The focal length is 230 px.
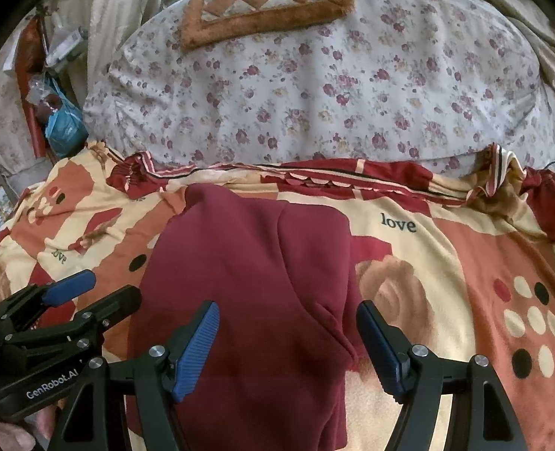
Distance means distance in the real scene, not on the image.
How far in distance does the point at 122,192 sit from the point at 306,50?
513mm

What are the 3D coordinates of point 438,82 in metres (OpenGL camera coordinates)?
(0.310, 0.292, -0.306)

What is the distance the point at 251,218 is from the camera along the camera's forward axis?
22.0 centimetres

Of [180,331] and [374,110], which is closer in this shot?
[180,331]

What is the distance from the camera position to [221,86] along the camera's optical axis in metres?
0.42

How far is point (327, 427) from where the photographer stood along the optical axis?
0.09 meters

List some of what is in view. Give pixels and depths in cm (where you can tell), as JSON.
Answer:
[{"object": "floral quilt", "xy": [319, 83], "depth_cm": 36.4}, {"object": "blue bag", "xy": [63, 125]}, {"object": "brown checked cushion", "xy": [266, 5]}]

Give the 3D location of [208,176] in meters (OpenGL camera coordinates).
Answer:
(-0.136, 0.099, -0.436)

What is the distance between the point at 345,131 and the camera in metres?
0.37

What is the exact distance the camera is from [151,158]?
49.5 cm

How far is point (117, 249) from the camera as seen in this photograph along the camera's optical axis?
1.012ft

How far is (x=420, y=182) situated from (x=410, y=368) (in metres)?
0.37

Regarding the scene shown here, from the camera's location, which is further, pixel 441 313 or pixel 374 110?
pixel 374 110

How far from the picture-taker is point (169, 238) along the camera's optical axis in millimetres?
204

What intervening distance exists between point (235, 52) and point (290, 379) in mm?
546

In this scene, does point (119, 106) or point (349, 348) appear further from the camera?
point (119, 106)

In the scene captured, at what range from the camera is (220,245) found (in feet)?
0.63
